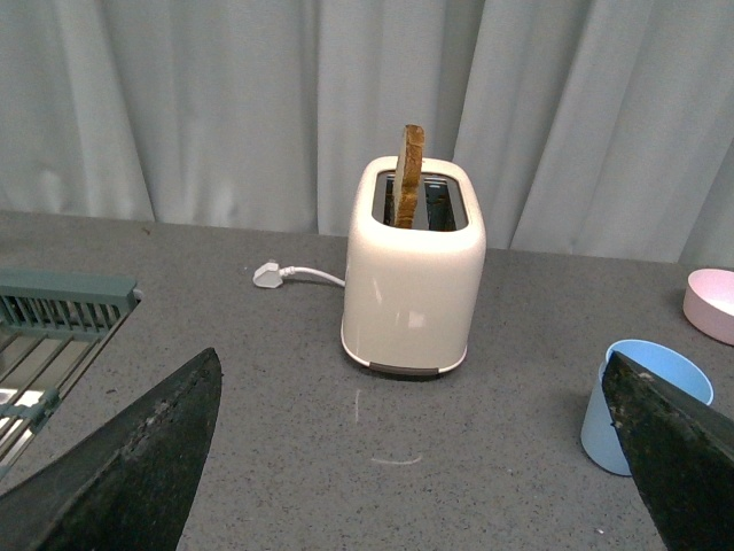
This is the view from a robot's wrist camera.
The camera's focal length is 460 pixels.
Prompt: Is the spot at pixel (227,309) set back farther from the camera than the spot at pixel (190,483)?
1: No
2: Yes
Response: 2

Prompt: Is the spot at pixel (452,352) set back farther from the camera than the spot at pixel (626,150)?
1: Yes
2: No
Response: 2

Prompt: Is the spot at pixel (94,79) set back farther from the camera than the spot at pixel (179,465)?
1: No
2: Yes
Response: 2

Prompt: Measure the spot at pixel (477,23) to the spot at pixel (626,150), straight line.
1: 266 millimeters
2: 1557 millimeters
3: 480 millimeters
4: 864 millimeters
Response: 1

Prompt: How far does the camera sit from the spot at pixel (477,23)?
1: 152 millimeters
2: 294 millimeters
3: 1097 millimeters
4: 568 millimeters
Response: 4

